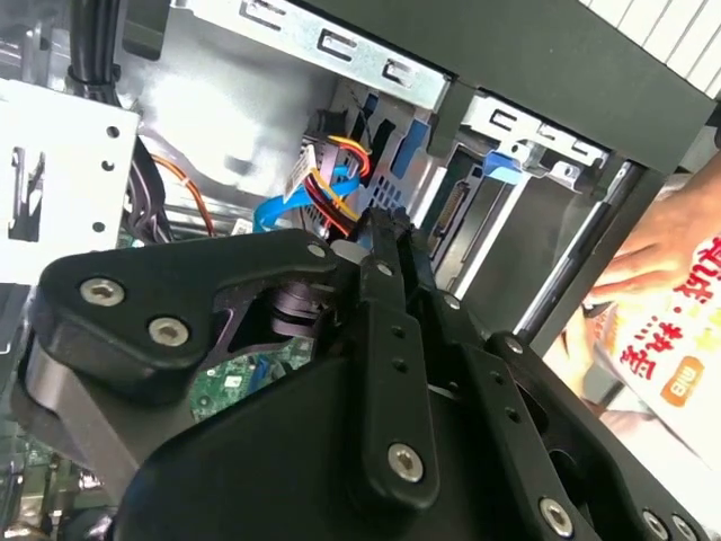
<question>What's the additional depth of the spot at [170, 163] compared with the spot at [69, 437]? Give it in inches. Format: JSON</question>
<answer>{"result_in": 7.7}</answer>
<question>need distance the spot at [430, 470] to the spot at [69, 437]
Give it in inches. Format: JSON</question>
<answer>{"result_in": 2.3}</answer>
<question>When you look at this picture and think about how far things are from the camera, which would you say is nearer, the spot at [430, 470] or the spot at [671, 390]? Format: JSON</question>
<answer>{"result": "spot at [430, 470]"}</answer>
<question>Judging by depth only, is the spot at [43, 174] nearer to the viewer than the spot at [501, 99]? Format: JSON</question>
<answer>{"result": true}</answer>
<question>Range to the spot at [71, 105]? Give it in inches. Format: JSON</question>
<answer>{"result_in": 4.6}</answer>
<question>what's the real distance the spot at [170, 163] to the spot at [501, 99]
Give it in inches. Format: JSON</question>
<answer>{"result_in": 7.8}</answer>
